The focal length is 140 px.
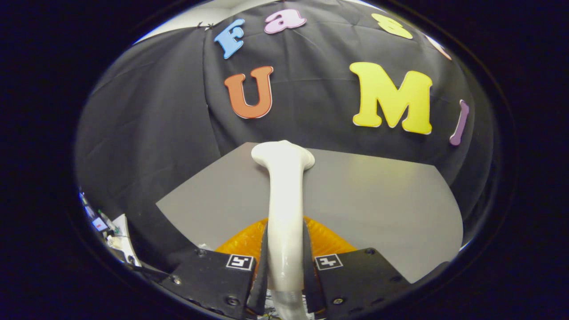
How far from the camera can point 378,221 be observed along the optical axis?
0.13m

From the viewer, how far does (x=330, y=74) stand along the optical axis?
41.6 centimetres

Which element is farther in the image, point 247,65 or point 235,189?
point 247,65

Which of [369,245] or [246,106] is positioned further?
[246,106]

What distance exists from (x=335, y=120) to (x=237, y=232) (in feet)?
1.76

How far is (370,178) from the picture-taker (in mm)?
214

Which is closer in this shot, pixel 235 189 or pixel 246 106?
pixel 235 189

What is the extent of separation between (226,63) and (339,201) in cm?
81.5

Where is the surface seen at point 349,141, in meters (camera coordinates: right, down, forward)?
(0.254, -0.099, 0.553)

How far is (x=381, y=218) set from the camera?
13.7 cm

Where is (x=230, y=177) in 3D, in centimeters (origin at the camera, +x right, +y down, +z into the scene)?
(-10.7, 3.2, 24.7)

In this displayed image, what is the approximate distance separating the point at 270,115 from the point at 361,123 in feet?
1.27

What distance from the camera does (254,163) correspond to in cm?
28.8

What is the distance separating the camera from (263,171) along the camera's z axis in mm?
256

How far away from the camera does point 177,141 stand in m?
0.55

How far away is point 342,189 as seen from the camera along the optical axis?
0.658ft

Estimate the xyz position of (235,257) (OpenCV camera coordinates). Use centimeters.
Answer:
(-3.2, 6.5, 6.2)

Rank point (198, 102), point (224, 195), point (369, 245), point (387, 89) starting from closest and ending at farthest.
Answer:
point (369, 245)
point (224, 195)
point (387, 89)
point (198, 102)

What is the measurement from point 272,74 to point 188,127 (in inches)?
20.28

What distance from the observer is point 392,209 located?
0.475 feet

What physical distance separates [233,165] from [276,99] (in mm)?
401

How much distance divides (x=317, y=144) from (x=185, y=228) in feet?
1.87

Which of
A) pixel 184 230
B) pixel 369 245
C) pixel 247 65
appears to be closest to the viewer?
pixel 369 245
